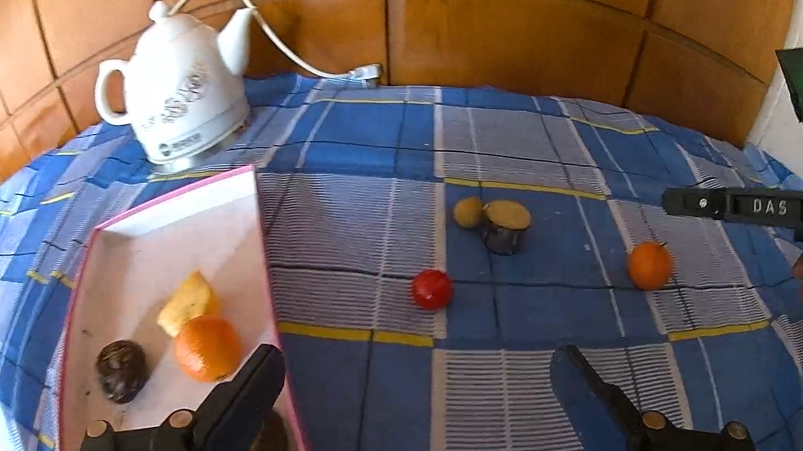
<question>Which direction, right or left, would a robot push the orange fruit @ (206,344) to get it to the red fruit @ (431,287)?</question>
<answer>right</answer>
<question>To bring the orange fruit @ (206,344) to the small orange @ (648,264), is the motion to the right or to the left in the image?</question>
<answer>right</answer>
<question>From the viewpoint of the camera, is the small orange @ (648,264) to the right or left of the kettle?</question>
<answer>right</answer>
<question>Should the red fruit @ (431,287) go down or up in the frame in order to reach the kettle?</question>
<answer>up</answer>
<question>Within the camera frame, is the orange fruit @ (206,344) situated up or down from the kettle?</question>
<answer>down</answer>
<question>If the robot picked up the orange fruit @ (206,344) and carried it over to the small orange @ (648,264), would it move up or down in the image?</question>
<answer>up</answer>
